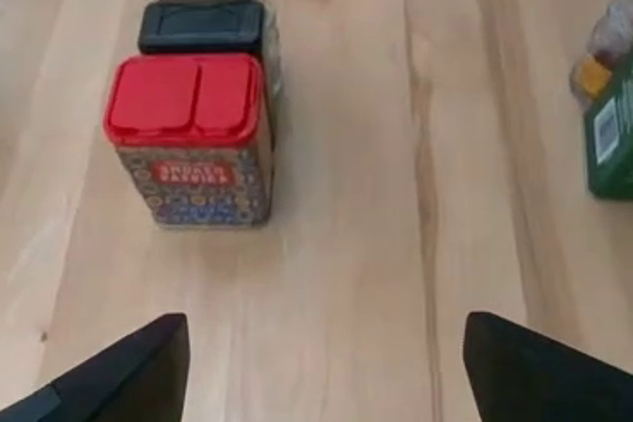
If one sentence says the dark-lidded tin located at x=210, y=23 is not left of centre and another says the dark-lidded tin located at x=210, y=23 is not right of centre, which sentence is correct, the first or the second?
The second.
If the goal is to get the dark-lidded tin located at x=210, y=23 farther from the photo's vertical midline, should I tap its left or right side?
Right.
